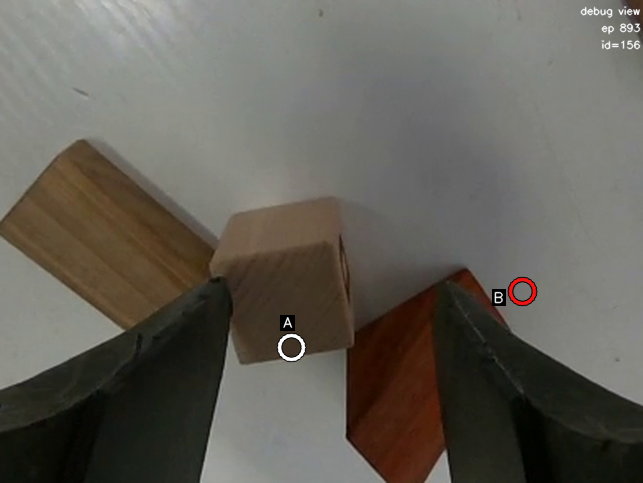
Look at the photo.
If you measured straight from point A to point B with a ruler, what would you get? about 7.4 centimetres
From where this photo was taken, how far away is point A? about 15.6 centimetres
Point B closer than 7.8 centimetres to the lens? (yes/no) no
